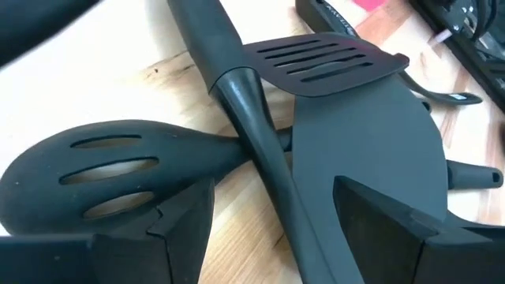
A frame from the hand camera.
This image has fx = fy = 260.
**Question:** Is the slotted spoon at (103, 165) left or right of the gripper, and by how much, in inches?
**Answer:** Left: 2.9 inches

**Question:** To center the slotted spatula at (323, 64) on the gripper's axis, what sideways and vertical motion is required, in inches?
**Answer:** Right: 1.2 inches, then up: 1.9 inches

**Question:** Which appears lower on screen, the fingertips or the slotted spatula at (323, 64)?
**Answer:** The fingertips

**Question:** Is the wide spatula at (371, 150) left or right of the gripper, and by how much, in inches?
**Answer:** Right: 2.3 inches

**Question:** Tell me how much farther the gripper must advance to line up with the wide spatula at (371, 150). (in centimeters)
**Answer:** About 4.3 centimeters

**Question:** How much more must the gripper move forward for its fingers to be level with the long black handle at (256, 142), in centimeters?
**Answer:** About 2.0 centimeters

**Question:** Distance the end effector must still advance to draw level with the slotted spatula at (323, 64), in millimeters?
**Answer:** About 60 millimeters

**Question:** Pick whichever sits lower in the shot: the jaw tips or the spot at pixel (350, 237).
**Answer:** The spot at pixel (350, 237)

